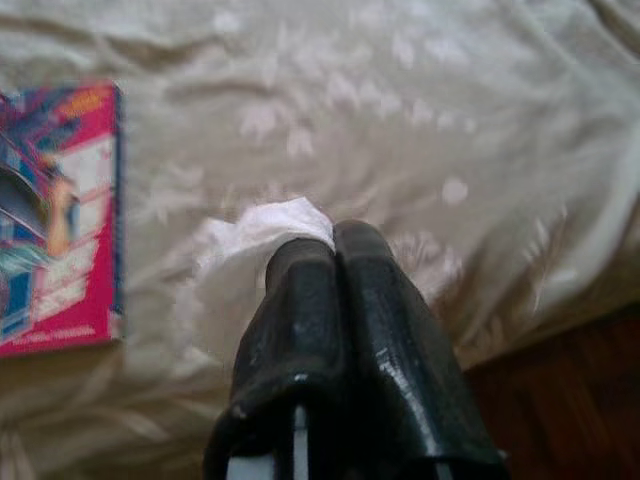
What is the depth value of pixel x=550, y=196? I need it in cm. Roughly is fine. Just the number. 33
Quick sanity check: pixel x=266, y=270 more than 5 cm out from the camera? yes
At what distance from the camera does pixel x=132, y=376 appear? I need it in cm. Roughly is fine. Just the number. 27
